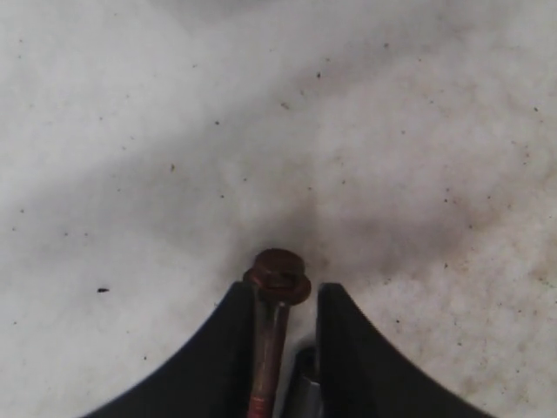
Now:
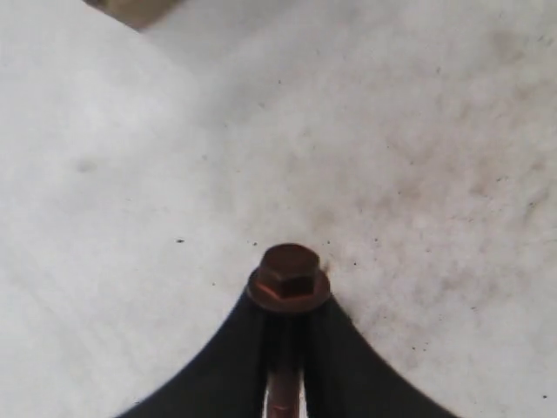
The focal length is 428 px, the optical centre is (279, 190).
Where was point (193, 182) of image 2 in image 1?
[167, 214]
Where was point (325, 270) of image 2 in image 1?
hidden
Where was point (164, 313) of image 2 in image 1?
[84, 386]
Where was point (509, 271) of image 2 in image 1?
[528, 377]
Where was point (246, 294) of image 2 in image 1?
on the gripper
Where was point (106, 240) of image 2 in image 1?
[9, 277]
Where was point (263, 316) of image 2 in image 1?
on the gripper
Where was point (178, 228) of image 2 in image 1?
[130, 275]
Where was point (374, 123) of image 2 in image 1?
[436, 179]
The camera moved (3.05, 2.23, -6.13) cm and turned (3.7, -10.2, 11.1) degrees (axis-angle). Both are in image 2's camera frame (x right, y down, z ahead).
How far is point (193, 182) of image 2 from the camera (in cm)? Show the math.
Same point in image 1: (167, 214)
Lens distortion: small
Without the rotation = (167, 214) rotated by (-3.7, 10.2, -11.1) degrees = (254, 254)
Disparity in y = 254 - 182 = 72 px
Pixels from centre = 254 - 190 = 64 px
Depth = (focal length · move down - pixels from centre · move ahead) / disparity = (428 · 2.23 - 64 · (-6.13)) / 72 = (954.44 - (-392.32)) / 72 = 1346.76 / 72 = 18.7 cm
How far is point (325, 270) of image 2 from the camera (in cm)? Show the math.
Same point in image 1: hidden, so can't triangulate
Depth by eye ≈ 20.2 cm
